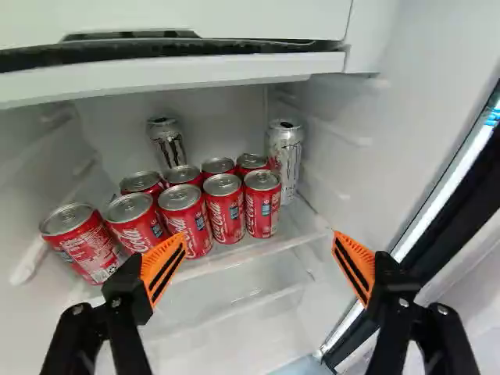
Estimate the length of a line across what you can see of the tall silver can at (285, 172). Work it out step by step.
Real span ≈ 15.4 cm
Endpoints: (285, 120), (285, 204)
Span in pixels = 204 - 120 = 84 px
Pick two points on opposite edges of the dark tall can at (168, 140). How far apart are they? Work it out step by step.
Real span ≈ 4.8 cm
Endpoints: (155, 145), (181, 136)
Span in pixels = √((181 - 155)² + (145 - 136)²) = 28 px
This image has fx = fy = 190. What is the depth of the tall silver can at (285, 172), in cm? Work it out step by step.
Depth = focal length · real span / span in pixels = 190 · 15.4 / 84 = 34.8 cm
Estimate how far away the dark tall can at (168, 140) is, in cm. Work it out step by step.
Depth = focal length · real span / span in pixels = 190 · 4.8 / 28 = 32.6 cm
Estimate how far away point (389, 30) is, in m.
0.167
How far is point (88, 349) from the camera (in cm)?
9.7
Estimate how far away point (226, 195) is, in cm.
24.7
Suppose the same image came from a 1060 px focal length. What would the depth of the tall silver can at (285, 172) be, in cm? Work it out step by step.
Depth = focal length · real span / span in pixels = 1060 · 15.4 / 84 = 194.3 cm
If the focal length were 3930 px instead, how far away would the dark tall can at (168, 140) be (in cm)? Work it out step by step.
Depth = focal length · real span / span in pixels = 3930 · 4.8 / 28 = 673.7 cm
